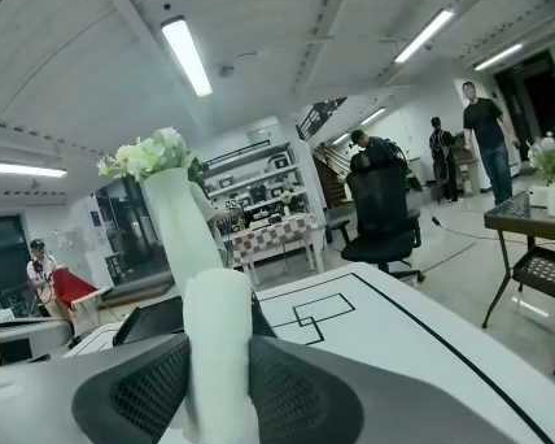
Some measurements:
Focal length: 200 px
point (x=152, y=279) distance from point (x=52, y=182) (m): 3.09
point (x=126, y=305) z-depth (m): 2.74
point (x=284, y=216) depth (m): 2.24
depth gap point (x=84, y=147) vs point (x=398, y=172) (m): 0.61
